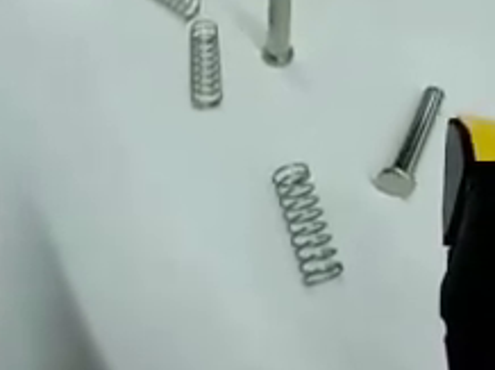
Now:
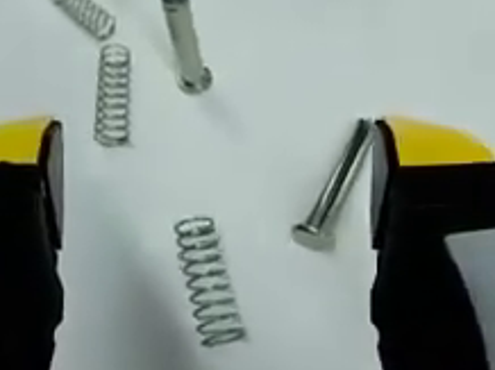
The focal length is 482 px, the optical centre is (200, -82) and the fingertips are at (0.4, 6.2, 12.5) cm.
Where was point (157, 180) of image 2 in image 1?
[248, 137]
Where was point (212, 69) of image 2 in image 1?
[292, 46]
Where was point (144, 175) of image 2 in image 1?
[235, 133]
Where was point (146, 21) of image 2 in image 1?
[229, 3]
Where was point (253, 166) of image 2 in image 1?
[336, 125]
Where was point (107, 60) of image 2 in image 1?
[197, 34]
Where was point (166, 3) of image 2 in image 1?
out of view
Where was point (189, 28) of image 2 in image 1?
out of view
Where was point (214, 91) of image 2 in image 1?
[295, 65]
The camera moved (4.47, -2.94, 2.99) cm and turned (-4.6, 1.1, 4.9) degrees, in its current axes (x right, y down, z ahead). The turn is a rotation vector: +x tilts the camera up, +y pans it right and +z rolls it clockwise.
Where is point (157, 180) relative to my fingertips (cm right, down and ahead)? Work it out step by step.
Same point in image 1: (248, 137)
Lens distortion: too large to triangulate
Depth by eye: about 18.1 cm
Right of the camera: about -1.8 cm
Down from the camera: about 11.1 cm
Offset = (right, down, depth) - fingertips = (-1.8, 11.1, 18.1) - (0.4, 6.2, 12.5) = (-2.2, 4.9, 5.6) cm
If I closed now, would that point be between the fingertips? no
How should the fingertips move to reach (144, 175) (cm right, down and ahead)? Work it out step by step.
Same point in image 1: (235, 133)
Lens distortion: too large to triangulate
Depth by eye: about 18.3 cm
Right of the camera: about -2.4 cm
Down from the camera: about 11.0 cm
Offset = (right, down, depth) - fingertips = (-2.4, 11.0, 18.3) - (0.4, 6.2, 12.5) = (-2.8, 4.8, 5.8) cm
If I closed now, would that point be between the fingertips? no
